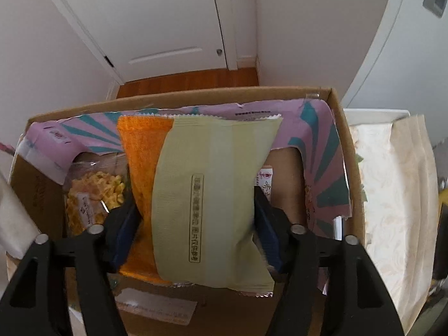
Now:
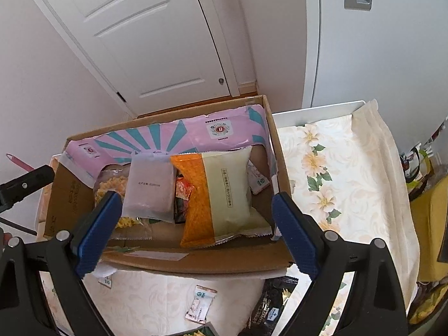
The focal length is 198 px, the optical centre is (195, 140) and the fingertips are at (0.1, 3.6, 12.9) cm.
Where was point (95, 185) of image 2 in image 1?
[65, 181]
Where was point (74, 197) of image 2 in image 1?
[39, 199]
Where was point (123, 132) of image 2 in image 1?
[100, 116]
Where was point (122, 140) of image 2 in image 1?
[98, 125]
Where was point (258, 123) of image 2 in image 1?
[307, 123]
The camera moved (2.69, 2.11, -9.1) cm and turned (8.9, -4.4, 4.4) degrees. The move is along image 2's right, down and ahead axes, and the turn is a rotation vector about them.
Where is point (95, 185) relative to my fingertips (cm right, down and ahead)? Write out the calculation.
Same point in image 1: (65, 181)
Lens distortion: noticeable, but triangulation still works here
With the camera's turn undone = (65, 181) rotated by (-8.9, 4.4, -4.4) degrees = (85, 221)
Disparity in y = 221 - 185 = 36 px
Pixels from centre = 221 - 140 = 81 px
Depth = (focal length * move down - pixels from centre * move ahead) / disparity = (198 * 2.11 - 81 * (-9.1)) / 36 = (417.78 - (-737.1)) / 36 = 1154.88 / 36 = 32.1 cm
Right of the camera: about -18.2 cm
Down from the camera: about 8.3 cm
From the fingertips = (right, down, depth) - fingertips = (-18.2, 8.3, 32.1) - (0.1, 3.6, 12.9) = (-18.3, 4.7, 19.2) cm
Between the fingers? no
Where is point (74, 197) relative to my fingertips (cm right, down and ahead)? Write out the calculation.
Same point in image 1: (39, 199)
Lens distortion: too large to triangulate
Depth: about 27.1 cm
Right of the camera: about -19.9 cm
Down from the camera: about 9.4 cm
From the fingertips = (right, down, depth) - fingertips = (-19.9, 9.4, 27.1) - (0.1, 3.6, 12.9) = (-20.0, 5.8, 14.2) cm
Between the fingers? no
